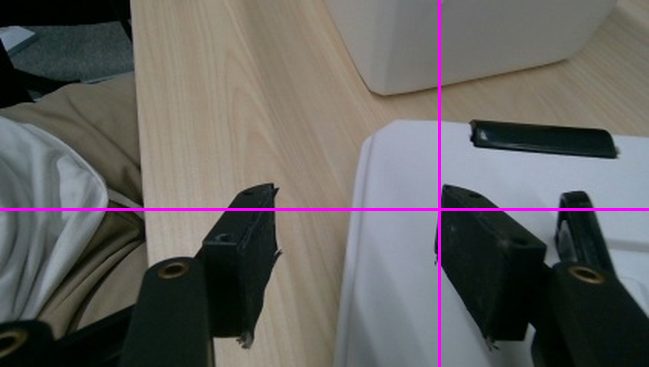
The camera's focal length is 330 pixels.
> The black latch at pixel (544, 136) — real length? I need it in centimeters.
7.0 cm
